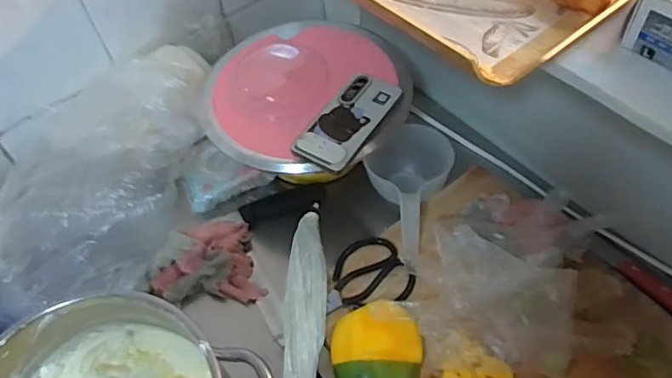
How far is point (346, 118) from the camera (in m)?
0.68
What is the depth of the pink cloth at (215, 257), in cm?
70.3
